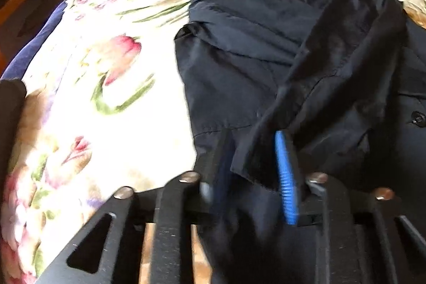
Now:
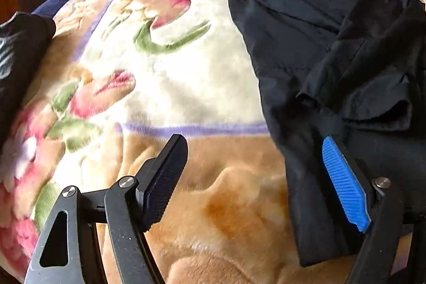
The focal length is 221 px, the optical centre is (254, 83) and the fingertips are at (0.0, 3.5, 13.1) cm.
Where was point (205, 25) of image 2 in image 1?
[151, 78]
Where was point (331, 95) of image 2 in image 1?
[262, 166]
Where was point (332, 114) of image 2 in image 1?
[264, 191]
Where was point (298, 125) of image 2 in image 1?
[226, 209]
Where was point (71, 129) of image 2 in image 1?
[47, 199]
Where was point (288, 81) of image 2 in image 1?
[221, 150]
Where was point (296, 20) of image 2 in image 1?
[244, 59]
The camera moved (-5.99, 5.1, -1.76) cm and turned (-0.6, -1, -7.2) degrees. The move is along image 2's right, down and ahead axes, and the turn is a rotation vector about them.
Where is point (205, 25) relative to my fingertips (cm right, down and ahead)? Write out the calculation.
Match in image 1: (151, 78)
Lens distortion: too large to triangulate
Estimated depth: about 28.2 cm
Right of the camera: about -6.6 cm
Down from the camera: about -7.7 cm
Offset = (right, down, depth) - fingertips = (-6.6, -7.7, 28.2) - (0.0, 3.5, 13.1) = (-6.6, -11.2, 15.1) cm
Would closing now pinch that exact spot? no
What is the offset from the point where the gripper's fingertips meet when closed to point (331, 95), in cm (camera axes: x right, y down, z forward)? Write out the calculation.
Match in image 1: (262, 166)
Lens distortion: small
With the camera's turn undone = (262, 166) rotated by (0.6, 1, 7.2) degrees = (256, 164)
Parallax in x = 256 - 331 = -75 px
Pixels from centre = 256 - 254 = 2 px
Depth = (focal length * move right - pixels from centre * move ahead) / parallax = (221 * (-5.99) - 2 * (-1.76)) / (-75) = (-1323.79 - (-3.52)) / (-75) = -1320.27 / (-75) = 17.6 cm
Right of the camera: about 6.3 cm
Down from the camera: about 1.0 cm
Offset = (right, down, depth) - fingertips = (6.3, 1.0, 17.6) - (0.0, 3.5, 13.1) = (6.3, -2.5, 4.5) cm
Would closing now pinch that exact spot? no
